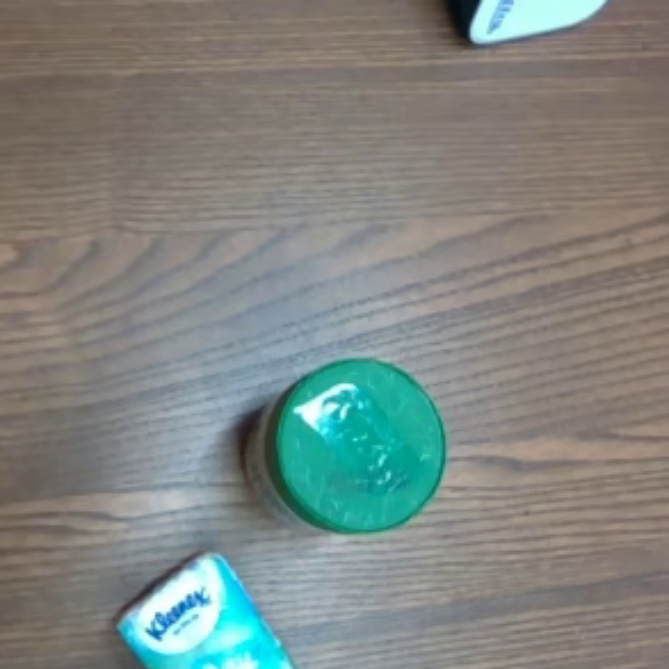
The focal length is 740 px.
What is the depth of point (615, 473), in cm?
37.8
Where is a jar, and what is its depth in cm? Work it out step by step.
Pixel: (345, 439)
Edges: (287, 388), (415, 515)
Apparent span = sqrt((415 - 287)^2 + (515 - 388)^2) = 180 px
Real span ≈ 6.6 cm
Distance = focal length * real span / apparent span = 740 * 6.6 / 180 = 27.1 cm
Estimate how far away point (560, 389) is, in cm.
38.3
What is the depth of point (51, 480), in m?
0.337
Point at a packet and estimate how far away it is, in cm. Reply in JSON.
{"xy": [199, 638], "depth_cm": 30.1}
